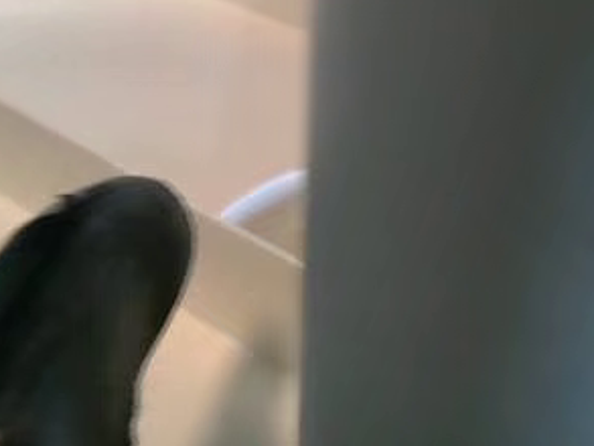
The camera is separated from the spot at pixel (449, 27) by 0.05m.
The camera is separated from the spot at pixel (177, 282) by 0.10m.
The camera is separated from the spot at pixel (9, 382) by 0.07m.
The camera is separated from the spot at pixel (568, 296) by 0.06m.
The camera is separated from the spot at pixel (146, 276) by 0.09m.
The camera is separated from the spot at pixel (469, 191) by 0.05m.
